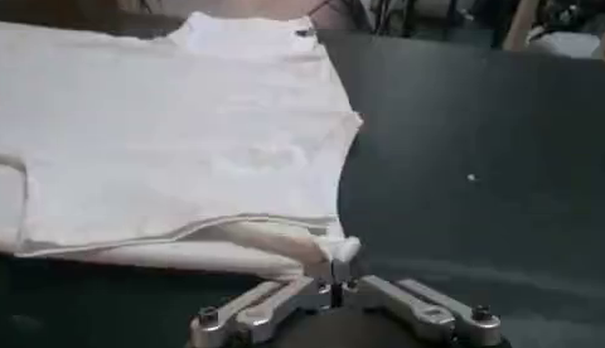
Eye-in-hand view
What's the camera's distance to the T-shirt at (158,121)?
A) 367 mm
B) 217 mm
C) 128 mm
D) 76 mm
A
How far off is the point at (279,5) from whoever took this picture?
A) 12230 mm
B) 5387 mm
C) 8117 mm
D) 3575 mm
D
How far back from the lens is the point at (402,114)?
A) 406 mm
B) 260 mm
A
Straight-line distance, the T-shirt at (158,121) to the point at (10,83)?
A) 179 mm
B) 297 mm
C) 818 mm
D) 493 mm
A
